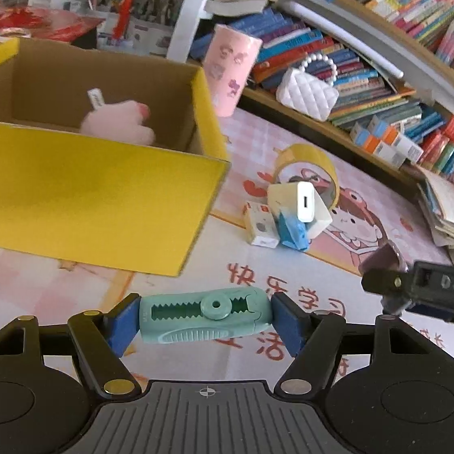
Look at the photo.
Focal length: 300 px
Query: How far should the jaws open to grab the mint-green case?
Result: Around 0.9 inches.
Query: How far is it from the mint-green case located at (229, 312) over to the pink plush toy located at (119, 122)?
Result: Around 8.4 inches.
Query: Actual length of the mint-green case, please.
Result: Around 2.3 inches.
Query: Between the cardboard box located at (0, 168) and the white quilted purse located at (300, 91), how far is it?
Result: Around 23.1 inches.
